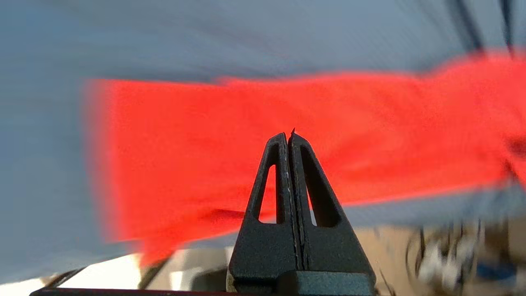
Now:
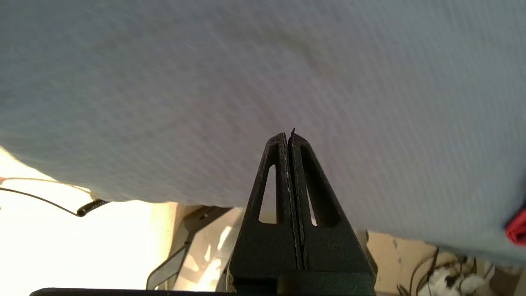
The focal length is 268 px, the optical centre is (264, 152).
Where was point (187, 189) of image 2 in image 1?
[19, 266]
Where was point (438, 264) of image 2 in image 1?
[426, 236]
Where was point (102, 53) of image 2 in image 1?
out of view
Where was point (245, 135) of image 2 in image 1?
[43, 200]
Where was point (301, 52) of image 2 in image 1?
[65, 110]
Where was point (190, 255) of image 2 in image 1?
out of view
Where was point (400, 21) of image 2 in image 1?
[167, 52]
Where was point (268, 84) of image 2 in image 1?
[42, 148]
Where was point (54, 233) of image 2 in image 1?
out of view
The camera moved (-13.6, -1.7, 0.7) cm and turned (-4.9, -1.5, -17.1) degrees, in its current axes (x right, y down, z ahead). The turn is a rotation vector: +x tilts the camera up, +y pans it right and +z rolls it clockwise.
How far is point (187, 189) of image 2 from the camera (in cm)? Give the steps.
Match in image 1: (19, 266)
Lens distortion: small
Without the rotation = (19, 266) rotated by (4.9, 1.5, 17.1) degrees = (18, 166)
Disparity in x = 18 - 187 = -169 px
Pixels from centre = 18 - 264 = -246 px
Depth = (focal length · move right - pixels from centre · move ahead) / disparity = (268 · (-13.6) - (-246) · 0.7) / (-169) = (-3644.8 - (-172.2)) / (-169) = -3472.6 / (-169) = 20.5 cm
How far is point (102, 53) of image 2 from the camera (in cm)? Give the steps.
Match in image 1: out of view, so can't triangulate
Depth by eye ≈ 14.6 cm
